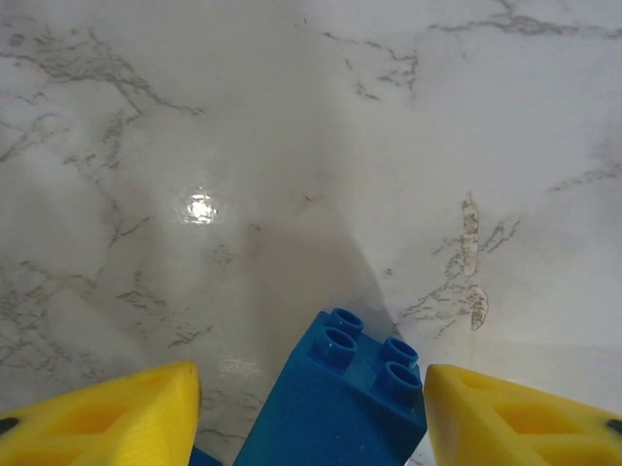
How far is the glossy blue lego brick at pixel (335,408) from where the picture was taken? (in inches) About 3.1 inches.
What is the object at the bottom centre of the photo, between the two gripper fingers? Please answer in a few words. A blue toy building brick
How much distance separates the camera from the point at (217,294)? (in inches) About 4.7 inches.
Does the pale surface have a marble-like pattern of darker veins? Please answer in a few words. Yes, it does.
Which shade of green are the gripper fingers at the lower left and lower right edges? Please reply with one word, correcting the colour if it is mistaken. Yellow
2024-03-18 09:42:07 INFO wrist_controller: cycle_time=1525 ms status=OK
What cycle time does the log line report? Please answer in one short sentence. The reported cycle time is 1525 ms.
